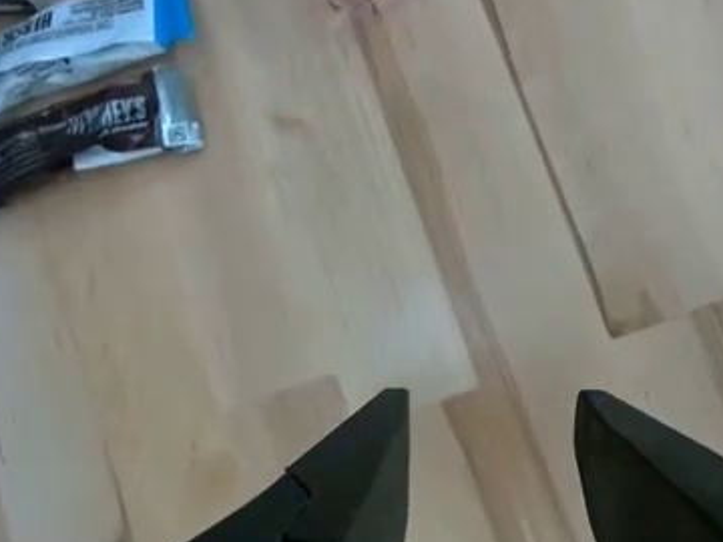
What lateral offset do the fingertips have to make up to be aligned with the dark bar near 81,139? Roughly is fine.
For the dark bar near 81,139: 5 in left.
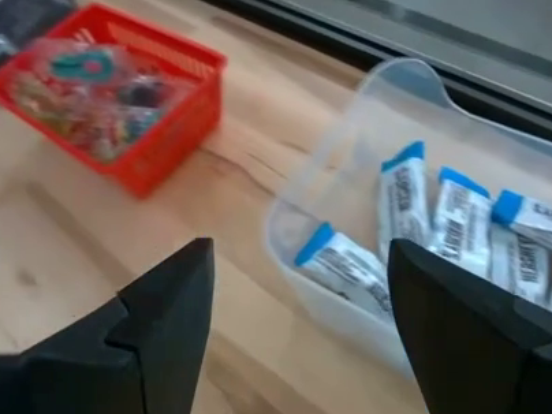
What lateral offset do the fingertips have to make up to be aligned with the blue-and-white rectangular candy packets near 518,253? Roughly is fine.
For the blue-and-white rectangular candy packets near 518,253: 5 in right.
